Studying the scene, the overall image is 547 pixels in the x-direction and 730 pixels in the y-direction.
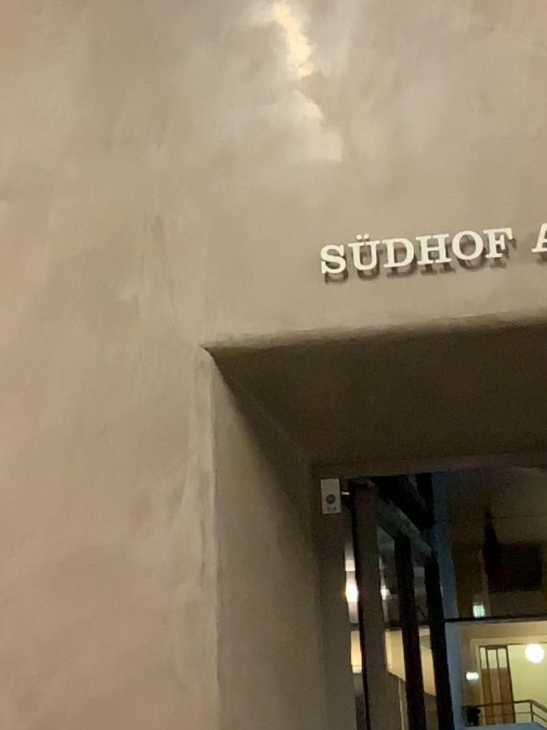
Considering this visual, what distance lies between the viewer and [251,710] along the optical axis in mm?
3280

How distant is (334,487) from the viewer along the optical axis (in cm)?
376

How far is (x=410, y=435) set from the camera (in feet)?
11.9

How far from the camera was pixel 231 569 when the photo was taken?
333cm

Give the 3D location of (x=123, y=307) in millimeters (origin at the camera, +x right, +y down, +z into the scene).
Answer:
(-370, -142, 3369)

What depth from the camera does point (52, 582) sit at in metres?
3.21

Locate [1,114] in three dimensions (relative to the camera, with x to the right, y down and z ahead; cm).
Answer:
(-72, -66, 357)

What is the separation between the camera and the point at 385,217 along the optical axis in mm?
3313

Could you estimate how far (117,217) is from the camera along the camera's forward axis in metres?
3.44

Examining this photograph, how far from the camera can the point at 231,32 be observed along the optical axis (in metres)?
3.52

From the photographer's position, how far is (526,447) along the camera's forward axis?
12.1 ft

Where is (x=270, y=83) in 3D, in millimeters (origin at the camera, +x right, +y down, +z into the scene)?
(-7, -723, 3463)
